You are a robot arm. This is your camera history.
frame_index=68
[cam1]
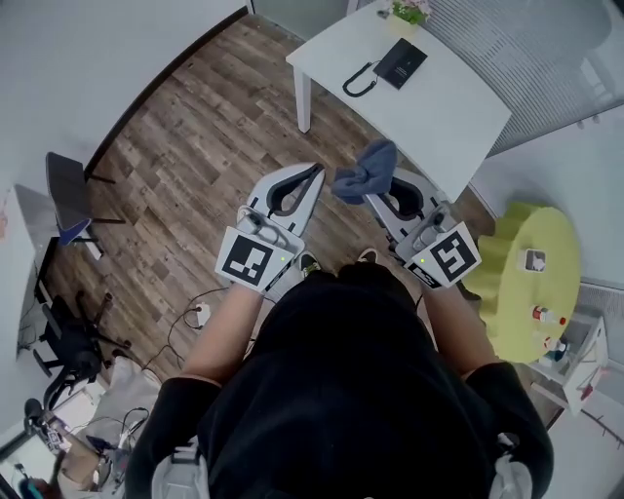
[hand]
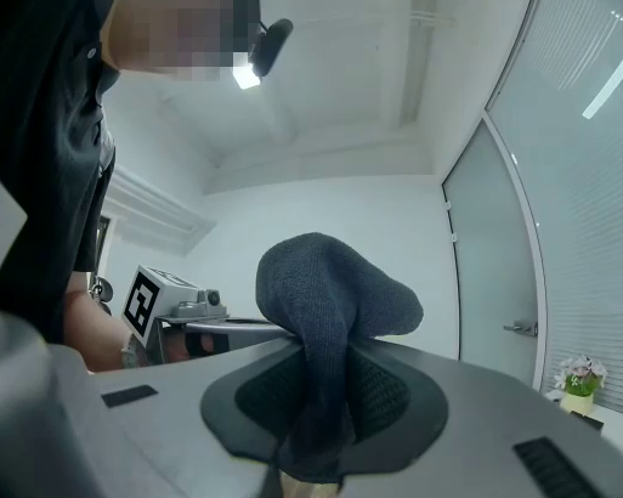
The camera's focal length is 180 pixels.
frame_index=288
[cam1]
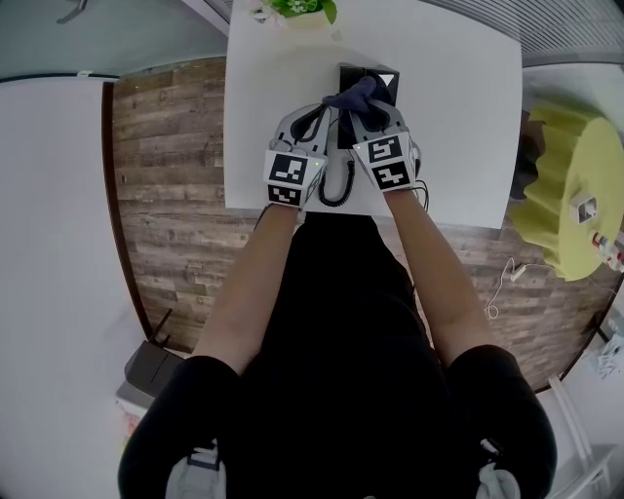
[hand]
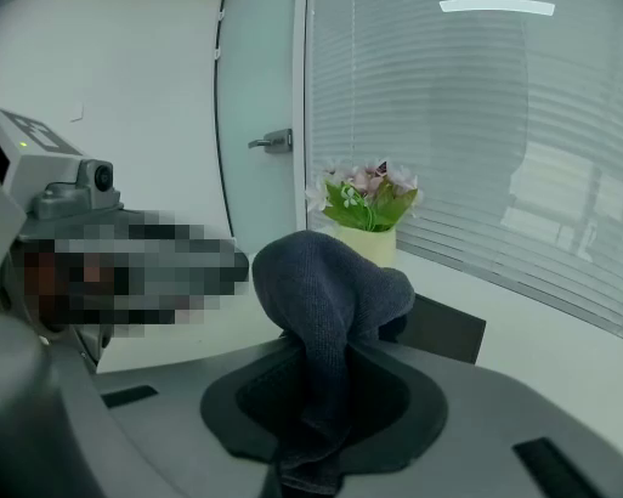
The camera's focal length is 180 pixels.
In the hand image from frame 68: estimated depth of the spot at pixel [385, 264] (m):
1.6
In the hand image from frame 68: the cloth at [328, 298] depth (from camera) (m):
0.1
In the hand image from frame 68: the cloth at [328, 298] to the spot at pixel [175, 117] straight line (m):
3.1
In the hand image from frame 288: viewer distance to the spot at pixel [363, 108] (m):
0.4
